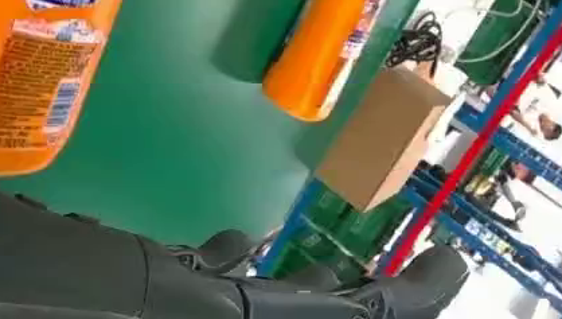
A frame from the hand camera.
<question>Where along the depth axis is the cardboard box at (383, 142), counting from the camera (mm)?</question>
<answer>Roughly 973 mm.</answer>
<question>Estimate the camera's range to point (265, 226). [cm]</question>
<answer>Roughly 105.2 cm.</answer>
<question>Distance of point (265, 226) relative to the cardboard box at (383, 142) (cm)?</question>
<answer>Roughly 26.2 cm.</answer>
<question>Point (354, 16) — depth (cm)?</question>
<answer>Roughly 57.2 cm.</answer>
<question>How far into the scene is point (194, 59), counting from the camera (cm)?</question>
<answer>Roughly 52.0 cm.</answer>
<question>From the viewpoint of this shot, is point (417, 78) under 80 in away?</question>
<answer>Yes.</answer>
